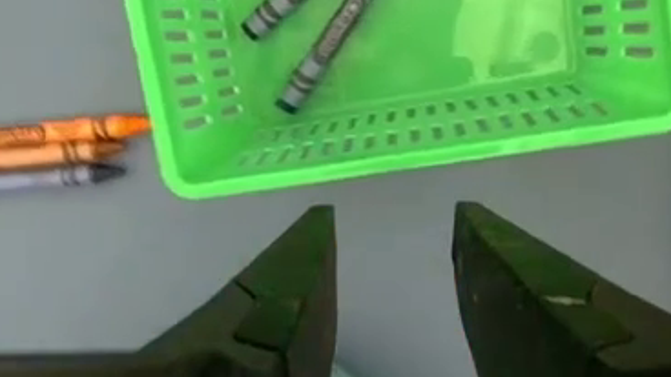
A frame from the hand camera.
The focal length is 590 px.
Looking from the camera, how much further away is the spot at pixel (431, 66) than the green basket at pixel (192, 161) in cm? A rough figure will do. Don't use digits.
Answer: Three centimetres.
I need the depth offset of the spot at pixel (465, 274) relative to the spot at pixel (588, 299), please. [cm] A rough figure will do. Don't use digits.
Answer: Three centimetres.
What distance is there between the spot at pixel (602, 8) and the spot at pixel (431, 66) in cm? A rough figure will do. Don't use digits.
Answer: Six centimetres.
